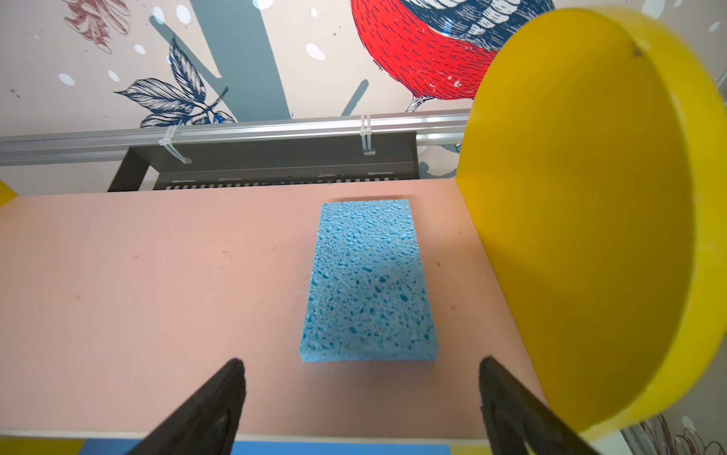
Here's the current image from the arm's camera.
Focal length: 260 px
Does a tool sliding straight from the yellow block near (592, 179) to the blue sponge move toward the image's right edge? No
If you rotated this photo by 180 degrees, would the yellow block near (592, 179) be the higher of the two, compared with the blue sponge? No
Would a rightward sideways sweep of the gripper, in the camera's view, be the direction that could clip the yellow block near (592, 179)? Yes
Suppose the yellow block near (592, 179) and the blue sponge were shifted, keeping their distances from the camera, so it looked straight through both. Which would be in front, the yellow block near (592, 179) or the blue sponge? The yellow block
